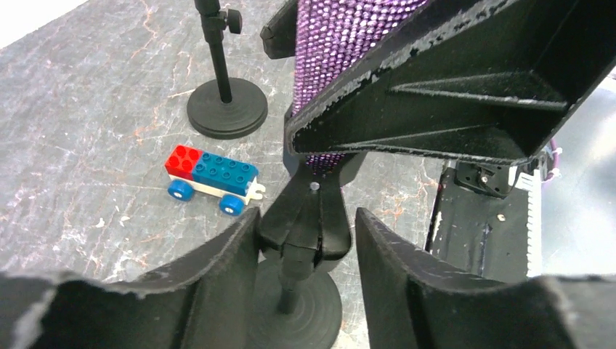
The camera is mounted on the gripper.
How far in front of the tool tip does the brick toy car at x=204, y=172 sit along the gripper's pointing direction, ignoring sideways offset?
14.2 cm.
